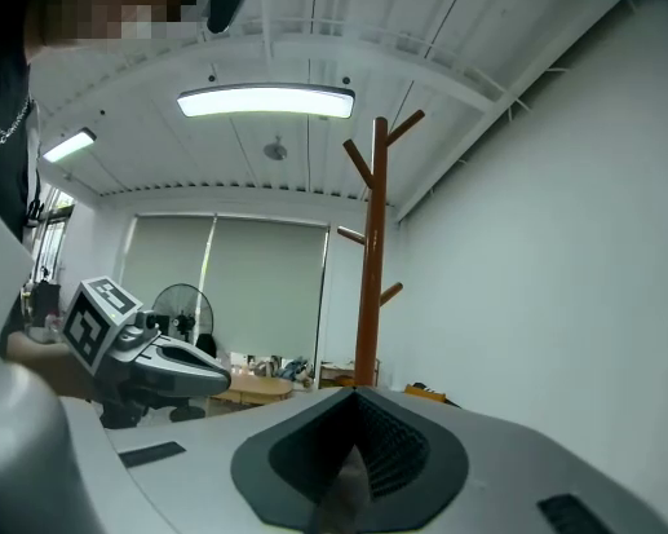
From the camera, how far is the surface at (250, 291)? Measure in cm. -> I'd say 252.7 cm.
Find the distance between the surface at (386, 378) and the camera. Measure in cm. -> Close to 211.4 cm.
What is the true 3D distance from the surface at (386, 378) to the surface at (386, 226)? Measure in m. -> About 2.040 m.
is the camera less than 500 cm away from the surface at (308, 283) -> Yes.
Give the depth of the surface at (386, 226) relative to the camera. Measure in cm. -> Estimated at 269.9 cm.
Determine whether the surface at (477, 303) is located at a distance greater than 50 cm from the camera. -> Yes.
